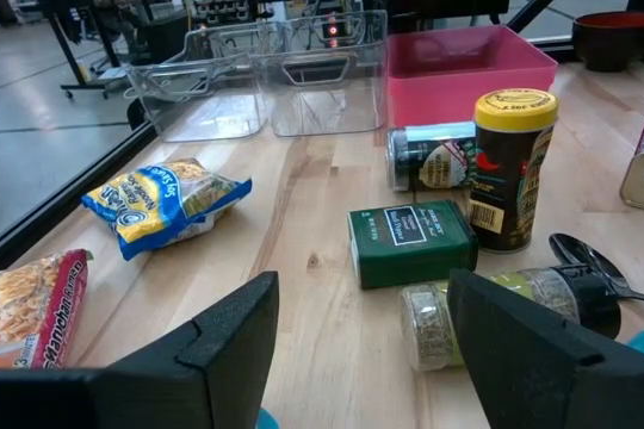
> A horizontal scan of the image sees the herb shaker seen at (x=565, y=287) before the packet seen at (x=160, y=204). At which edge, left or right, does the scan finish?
Left
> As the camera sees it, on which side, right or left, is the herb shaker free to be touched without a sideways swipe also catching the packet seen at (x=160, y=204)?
Right
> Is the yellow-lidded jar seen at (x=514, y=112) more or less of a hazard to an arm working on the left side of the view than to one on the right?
Less
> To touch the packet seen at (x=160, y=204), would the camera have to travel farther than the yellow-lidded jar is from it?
Yes
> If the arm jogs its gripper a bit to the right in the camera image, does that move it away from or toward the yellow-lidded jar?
Toward
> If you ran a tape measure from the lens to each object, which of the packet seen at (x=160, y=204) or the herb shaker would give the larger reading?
The packet
